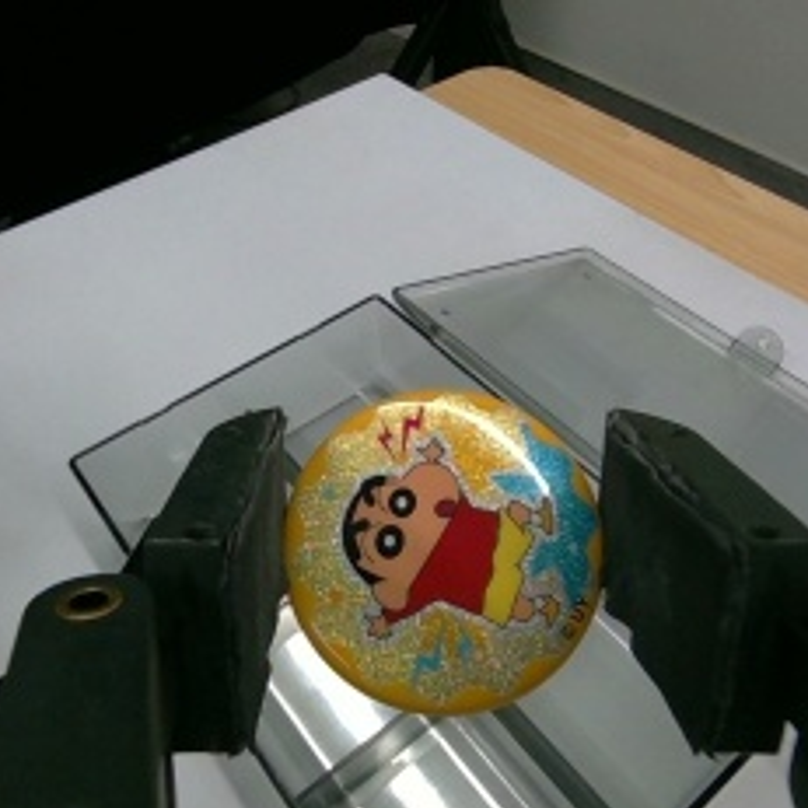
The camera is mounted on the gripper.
the round glittery yellow cartoon badge @ (442, 519) camera range: 3.4 in.
the round glittery yellow cartoon badge @ (442, 519) - width: 1.4 in.
